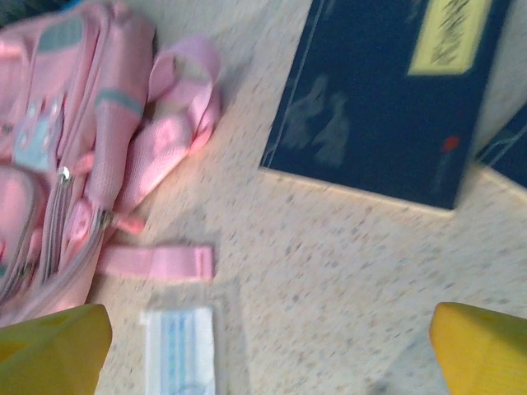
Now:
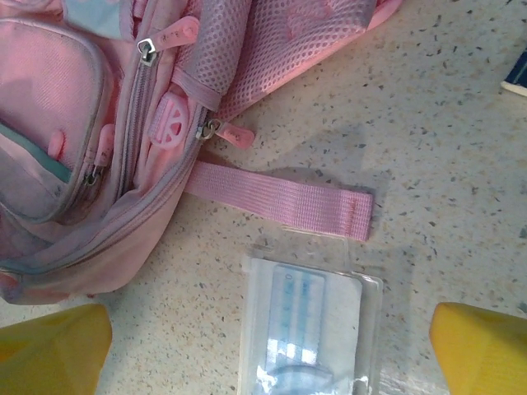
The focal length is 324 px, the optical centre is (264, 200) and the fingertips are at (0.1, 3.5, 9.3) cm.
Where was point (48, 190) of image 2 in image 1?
out of view
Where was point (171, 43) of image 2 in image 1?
[80, 170]
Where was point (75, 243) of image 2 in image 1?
[7, 320]
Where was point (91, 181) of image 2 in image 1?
[23, 272]
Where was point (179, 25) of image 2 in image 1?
[84, 158]
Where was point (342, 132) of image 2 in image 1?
[193, 211]
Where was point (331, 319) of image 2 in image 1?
[198, 343]
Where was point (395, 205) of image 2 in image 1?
[225, 250]
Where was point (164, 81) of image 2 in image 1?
[77, 194]
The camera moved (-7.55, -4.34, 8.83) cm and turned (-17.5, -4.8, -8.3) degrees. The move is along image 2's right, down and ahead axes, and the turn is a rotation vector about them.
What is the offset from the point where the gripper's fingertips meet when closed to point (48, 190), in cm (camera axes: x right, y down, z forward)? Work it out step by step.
Match in image 1: out of view, so can't triangulate
Depth by eye ~ 24.6 cm
Right of the camera ~ -16.7 cm
Down from the camera ~ -0.8 cm
From the fingertips = (right, down, depth) - fingertips = (-16.7, -0.8, 24.6) - (0.1, 3.5, 9.3) = (-16.8, -4.3, 15.3) cm
Between the fingers? no
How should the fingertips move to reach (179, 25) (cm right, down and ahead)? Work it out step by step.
Match in image 1: (84, 158)
Lens distortion: small
Without the rotation = (84, 158) rotated by (17.5, 4.8, 8.3) degrees = (117, 28)
Shift in x = 117 - 179 = -62 px
Pixels from centre = 117 - 264 = -147 px
Depth = (focal length * move right - pixels from centre * move ahead) / shift = (324 * (-7.55) - (-147) * 8.83) / (-62) = (-2446.2 - (-1298.01)) / (-62) = -1148.19 / (-62) = 18.5 cm
Right of the camera ~ -4.9 cm
Down from the camera ~ -10.2 cm
From the fingertips = (right, down, depth) - fingertips = (-4.9, -10.2, 18.5) - (0.1, 3.5, 9.3) = (-5.0, -13.7, 9.2) cm
Between the fingers? no
